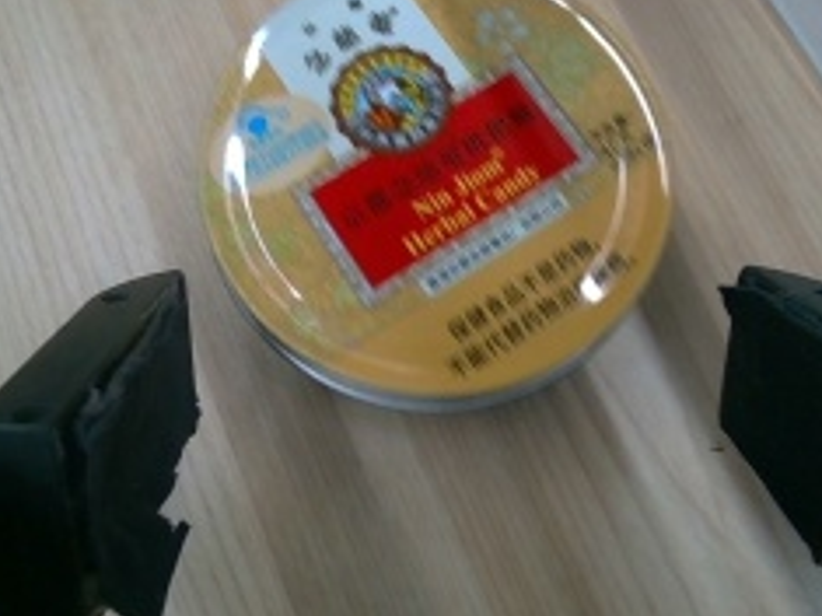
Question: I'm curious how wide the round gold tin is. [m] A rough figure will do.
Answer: Best guess: 0.07m.

